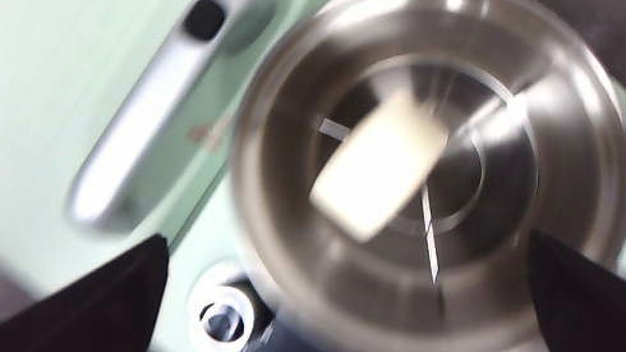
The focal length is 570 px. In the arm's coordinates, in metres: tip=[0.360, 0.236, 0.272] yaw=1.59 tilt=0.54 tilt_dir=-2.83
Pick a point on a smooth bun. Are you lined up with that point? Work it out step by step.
Smooth bun: pixel (378, 163)
Where the gripper would land: (398, 223)
Error right in the picture: about -0.006 m
Error up in the picture: about 0.025 m
Picture right, in the arm's axes = (cos(yaw), sin(yaw)) = (cos(1.59), sin(1.59)) = (-0.019, 1.000)
Picture up, in the arm's axes = (-sin(yaw), cos(yaw)) = (-1.000, -0.019)
Move = error right * picture right + error up * picture up = -0.006 * (-0.019, 1.000) + 0.025 * (-1.000, -0.019) = (-0.025, -0.006) m
New position = tip + move = (0.360, 0.236) + (-0.025, -0.006) = (0.335, 0.230) m
Length of the move = sqrt((-0.025)^2 + (-0.006)^2) = 0.026 m
Lined up (within 0.02 m)? 0.026 >= 0.02, so no
